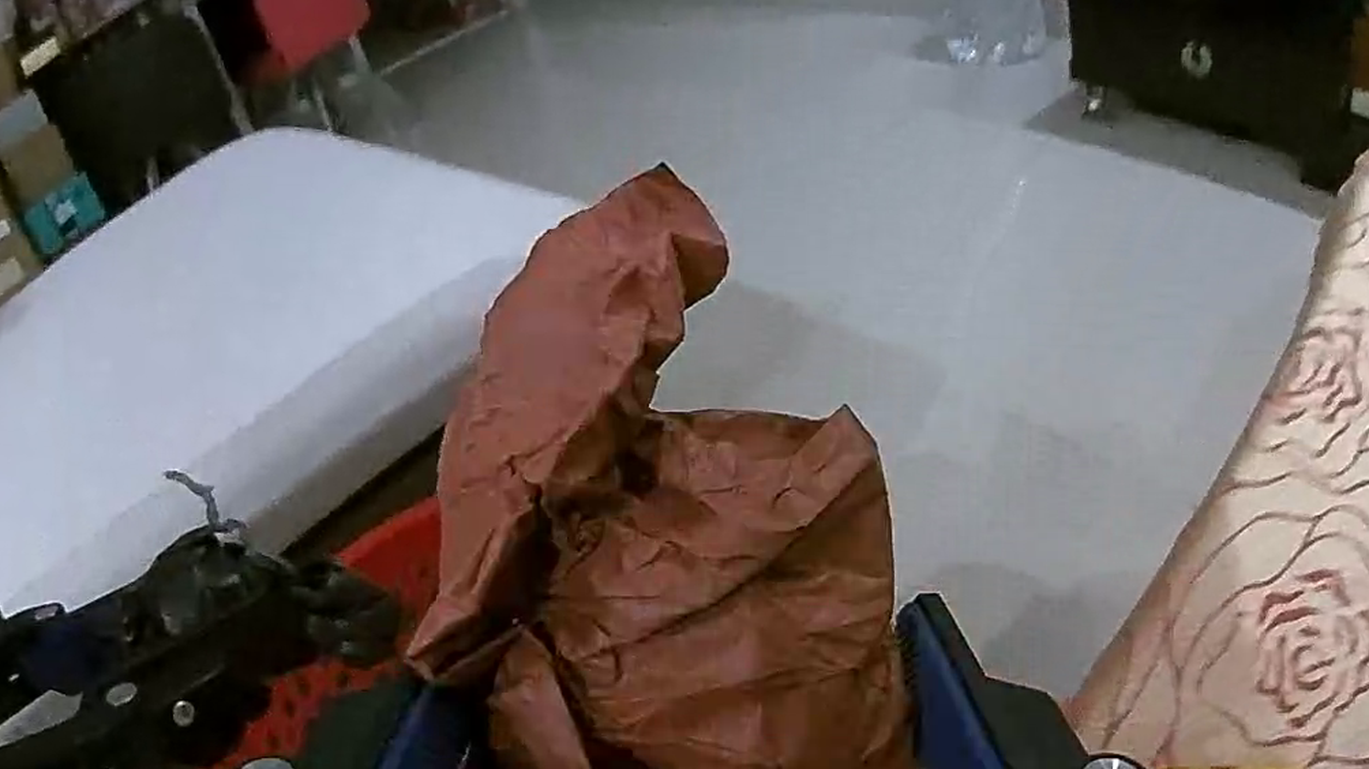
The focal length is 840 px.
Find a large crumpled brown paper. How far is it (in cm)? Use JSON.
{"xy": [686, 631], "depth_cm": 9.7}
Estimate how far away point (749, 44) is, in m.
2.06
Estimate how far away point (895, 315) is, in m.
1.06
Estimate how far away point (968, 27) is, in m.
1.61
